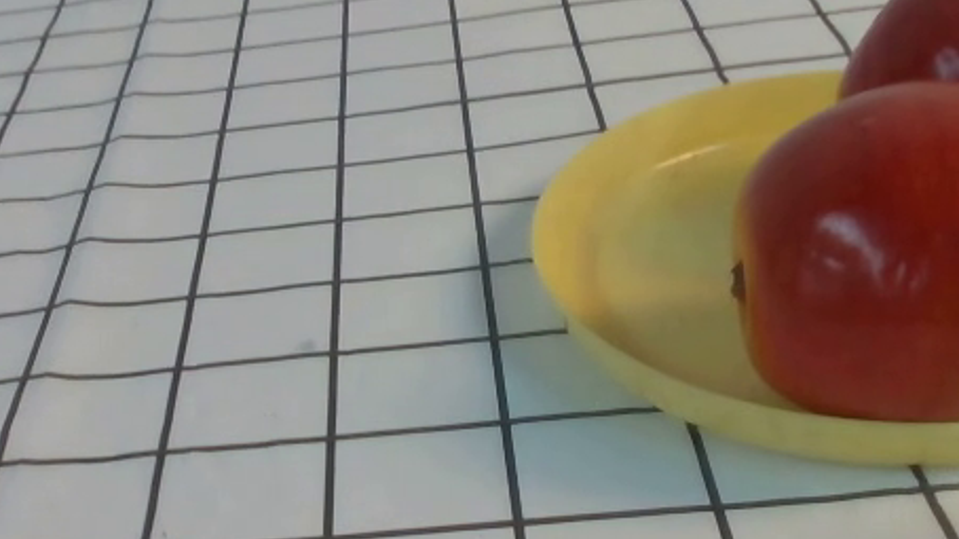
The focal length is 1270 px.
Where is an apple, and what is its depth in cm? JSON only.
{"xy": [879, 252], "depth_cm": 27.0}
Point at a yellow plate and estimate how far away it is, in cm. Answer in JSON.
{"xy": [628, 267], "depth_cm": 38.9}
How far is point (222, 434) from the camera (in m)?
0.360
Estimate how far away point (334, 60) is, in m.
0.551
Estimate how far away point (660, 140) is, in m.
0.424
